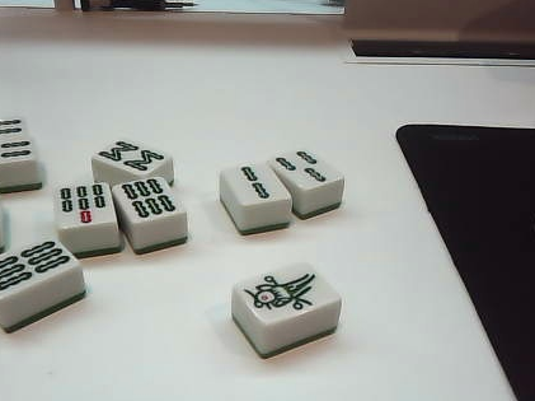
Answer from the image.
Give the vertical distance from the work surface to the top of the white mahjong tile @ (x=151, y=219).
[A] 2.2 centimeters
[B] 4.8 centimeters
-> A
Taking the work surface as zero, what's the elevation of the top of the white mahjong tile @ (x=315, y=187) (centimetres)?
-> 2.2 centimeters
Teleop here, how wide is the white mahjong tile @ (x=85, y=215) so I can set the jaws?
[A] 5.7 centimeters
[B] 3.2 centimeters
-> B
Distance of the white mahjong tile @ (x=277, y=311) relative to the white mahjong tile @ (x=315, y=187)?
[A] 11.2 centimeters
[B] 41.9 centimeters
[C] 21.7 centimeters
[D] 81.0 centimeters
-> A
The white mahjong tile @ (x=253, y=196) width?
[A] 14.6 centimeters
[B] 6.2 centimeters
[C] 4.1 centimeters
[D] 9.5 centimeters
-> C
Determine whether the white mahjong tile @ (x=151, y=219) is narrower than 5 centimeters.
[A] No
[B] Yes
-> B
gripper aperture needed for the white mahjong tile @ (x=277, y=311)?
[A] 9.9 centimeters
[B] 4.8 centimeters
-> B
